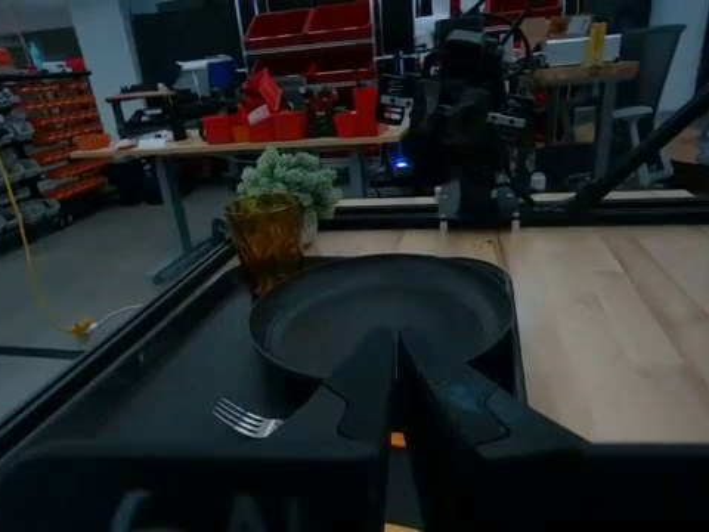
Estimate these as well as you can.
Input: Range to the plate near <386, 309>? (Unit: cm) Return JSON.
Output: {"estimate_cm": 52.3}
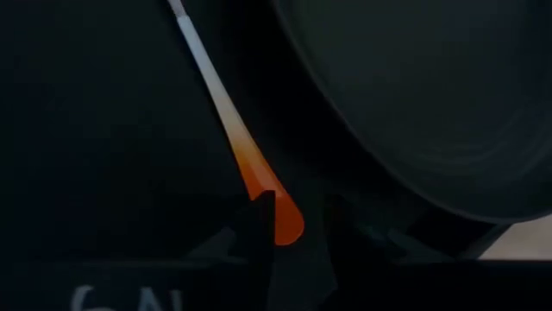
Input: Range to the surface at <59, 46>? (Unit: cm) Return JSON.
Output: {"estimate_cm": 9.0}
